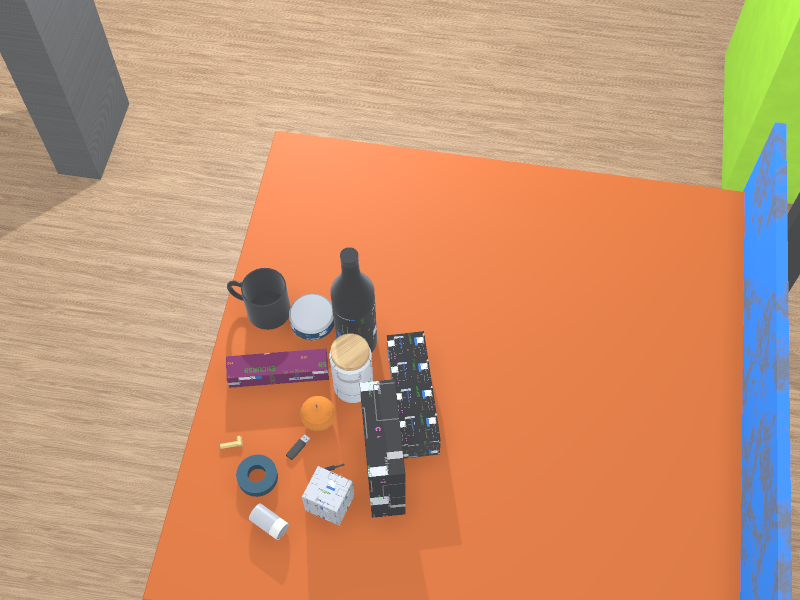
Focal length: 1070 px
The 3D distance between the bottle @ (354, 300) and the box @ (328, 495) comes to 0.33m.
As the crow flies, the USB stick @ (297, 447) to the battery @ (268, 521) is 0.15m.
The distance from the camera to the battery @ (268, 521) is 1.79m.
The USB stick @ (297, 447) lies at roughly 1.88m from the camera.
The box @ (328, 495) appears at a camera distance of 1.77m.
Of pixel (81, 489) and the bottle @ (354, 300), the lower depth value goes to the bottle @ (354, 300).
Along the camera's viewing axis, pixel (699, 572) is 1.78m out.
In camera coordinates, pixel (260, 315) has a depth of 1.96m.
